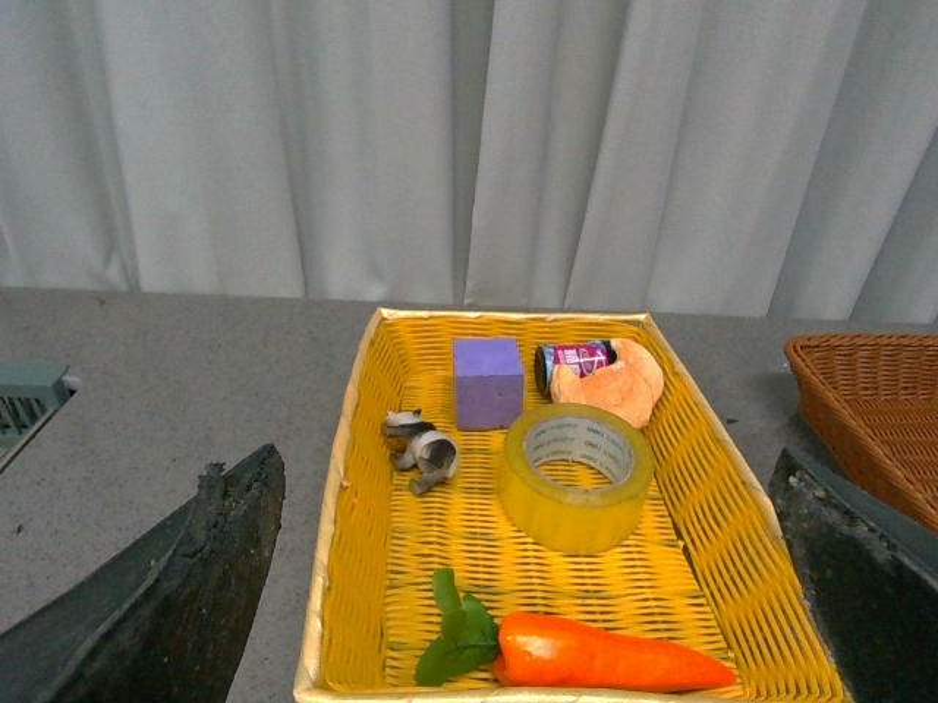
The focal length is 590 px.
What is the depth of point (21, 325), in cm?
65.0
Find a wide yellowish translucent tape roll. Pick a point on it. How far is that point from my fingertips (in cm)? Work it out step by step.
Where the fingertips would meet: at (527, 466), depth: about 10.2 cm
Wide yellowish translucent tape roll: at (575, 520), depth: about 39.8 cm
Forward = object depth - fingertip depth = 39.8 - 10.2 = 29.6 cm
Right of the fingertips: about 6.2 cm
Down from the fingertips: about 9.1 cm
Straight-line distance = sqrt(forward^2 + right^2 + down^2) = sqrt(29.6^2 + 6.2^2 + 9.1^2) = 31.6 cm
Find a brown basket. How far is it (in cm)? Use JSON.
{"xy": [868, 387], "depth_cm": 58.6}
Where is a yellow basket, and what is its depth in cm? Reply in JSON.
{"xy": [701, 577], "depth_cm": 40.1}
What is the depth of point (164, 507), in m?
0.442
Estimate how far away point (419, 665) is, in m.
0.330
